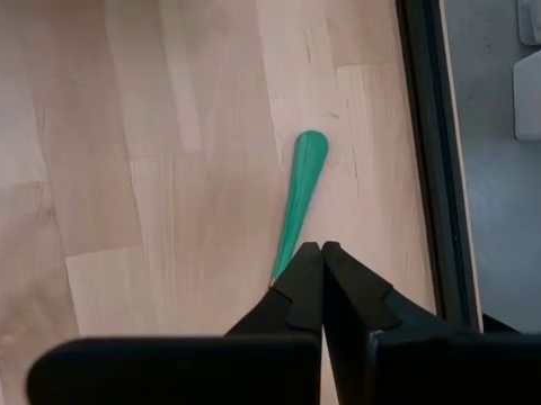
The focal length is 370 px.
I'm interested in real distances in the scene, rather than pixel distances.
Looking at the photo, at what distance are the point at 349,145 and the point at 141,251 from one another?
15.7 centimetres

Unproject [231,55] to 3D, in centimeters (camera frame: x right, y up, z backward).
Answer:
(-2.5, 9.7, -24.3)

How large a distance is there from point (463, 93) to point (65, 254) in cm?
130.0

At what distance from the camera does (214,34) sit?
0.241 meters

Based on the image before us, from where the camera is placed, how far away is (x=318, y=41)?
0.252 meters

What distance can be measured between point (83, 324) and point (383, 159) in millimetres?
227

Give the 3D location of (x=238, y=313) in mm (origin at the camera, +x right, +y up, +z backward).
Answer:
(-21, -74, -247)

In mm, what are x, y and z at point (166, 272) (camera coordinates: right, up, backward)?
(-67, -46, -240)

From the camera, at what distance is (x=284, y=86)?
0.816ft

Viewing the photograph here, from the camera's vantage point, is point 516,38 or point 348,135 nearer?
point 348,135

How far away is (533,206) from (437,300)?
4.187ft

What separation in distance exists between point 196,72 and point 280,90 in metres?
0.056

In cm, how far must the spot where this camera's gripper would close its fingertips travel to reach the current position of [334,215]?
15.0

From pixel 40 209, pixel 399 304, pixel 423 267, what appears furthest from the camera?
pixel 423 267

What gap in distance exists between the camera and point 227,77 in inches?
9.57

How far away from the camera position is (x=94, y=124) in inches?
9.12

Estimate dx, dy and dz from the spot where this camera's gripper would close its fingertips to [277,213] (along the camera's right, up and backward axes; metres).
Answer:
(-0.010, 0.011, -0.141)

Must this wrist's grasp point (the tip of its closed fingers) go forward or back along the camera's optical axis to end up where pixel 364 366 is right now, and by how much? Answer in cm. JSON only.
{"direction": "back", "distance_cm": 4.4}

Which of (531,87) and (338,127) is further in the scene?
(531,87)

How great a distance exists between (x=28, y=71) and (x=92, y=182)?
7.6cm

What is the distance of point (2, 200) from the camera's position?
22.5 cm

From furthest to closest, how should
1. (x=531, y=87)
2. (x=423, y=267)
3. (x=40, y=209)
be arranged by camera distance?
(x=531, y=87) > (x=423, y=267) > (x=40, y=209)

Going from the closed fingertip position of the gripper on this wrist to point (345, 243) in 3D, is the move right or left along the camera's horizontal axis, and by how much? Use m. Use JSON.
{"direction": "right", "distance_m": 0.038}

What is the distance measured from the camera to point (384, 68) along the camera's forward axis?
0.850 ft

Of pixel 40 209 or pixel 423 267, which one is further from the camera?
pixel 423 267

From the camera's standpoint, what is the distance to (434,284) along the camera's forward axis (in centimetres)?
26.6

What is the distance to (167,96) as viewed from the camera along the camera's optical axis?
0.238 meters
